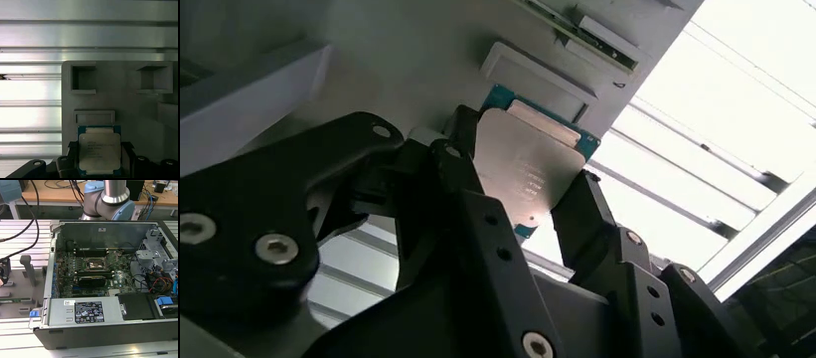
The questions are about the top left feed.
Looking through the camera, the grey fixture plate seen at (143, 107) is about 8.4 in away.
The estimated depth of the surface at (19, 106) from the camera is 8.5 in.
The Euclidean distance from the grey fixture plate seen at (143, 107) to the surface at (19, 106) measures 7.1 in.
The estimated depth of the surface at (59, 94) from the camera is 8.5 in.
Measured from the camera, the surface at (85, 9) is 8.5 in away.
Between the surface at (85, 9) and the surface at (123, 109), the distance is 6.2 in.
